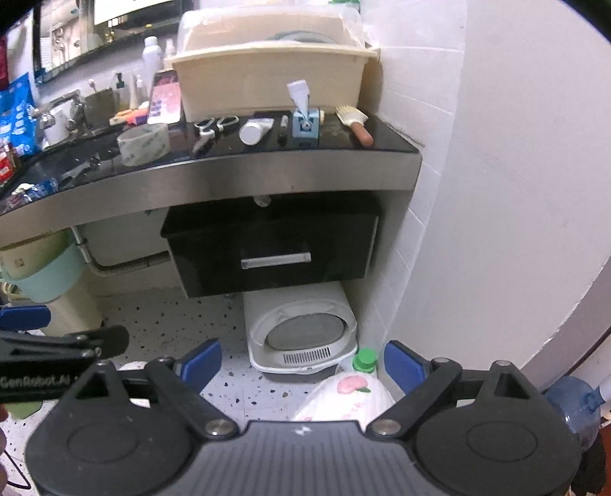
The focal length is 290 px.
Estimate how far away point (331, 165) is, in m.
0.42
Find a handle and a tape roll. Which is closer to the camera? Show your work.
Handle: at (304, 257), depth ≈ 62.5 cm
Tape roll: at (145, 143), depth ≈ 34.4 cm
Compare the depths: 34.4 < 62.5
Closer to the camera: tape roll
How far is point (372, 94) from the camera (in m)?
0.54
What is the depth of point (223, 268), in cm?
61.5
